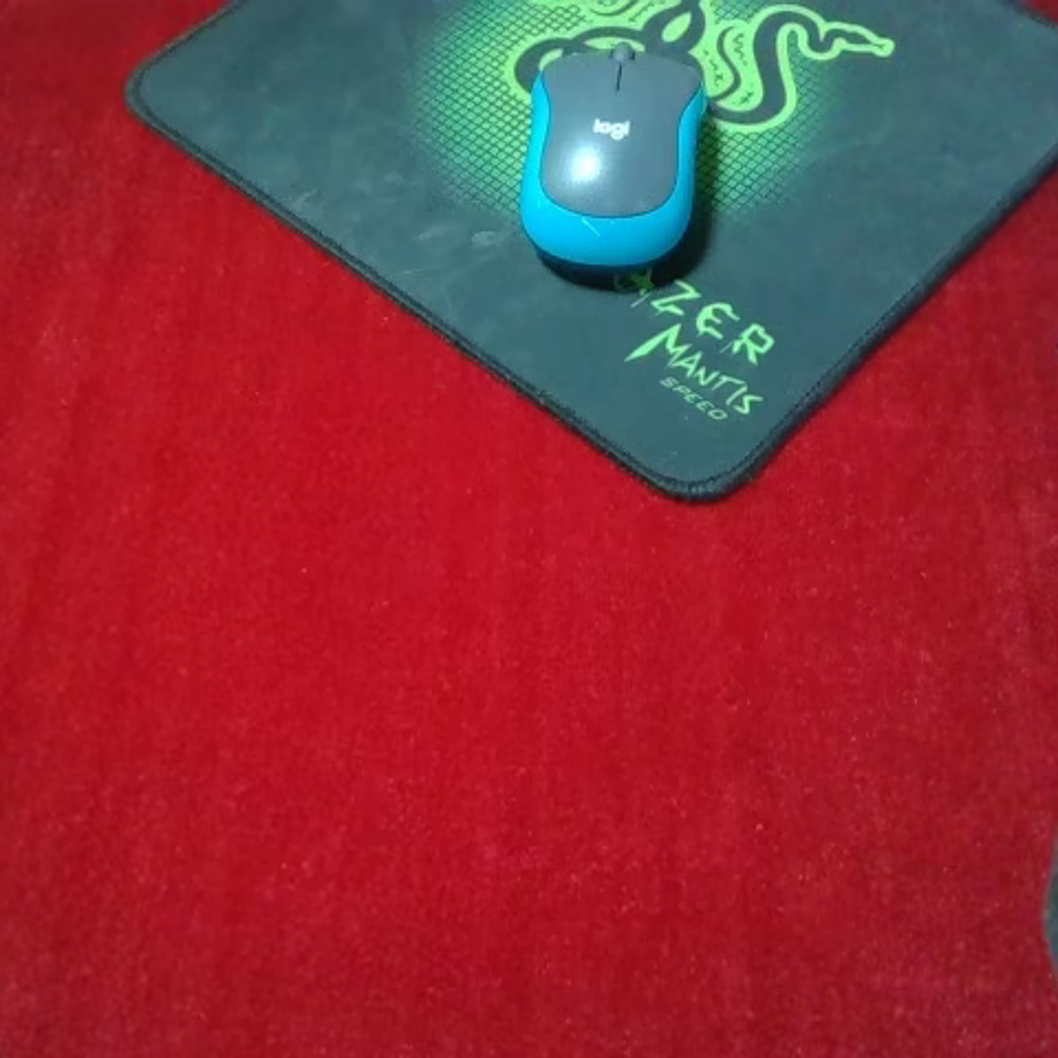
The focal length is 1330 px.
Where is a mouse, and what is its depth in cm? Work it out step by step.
Pixel: (609, 150)
Opposite edges: (599, 268), (625, 49)
Span in pixels = sqrt((625 - 599)**2 + (268 - 49)**2) = 221 px
True span ~ 7.6 cm
Distance from the camera = focal length * true span / span in pixels = 1330 * 7.6 / 221 = 45.7 cm
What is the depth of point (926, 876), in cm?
11.9
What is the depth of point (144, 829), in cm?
35.4
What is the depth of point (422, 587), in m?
0.387
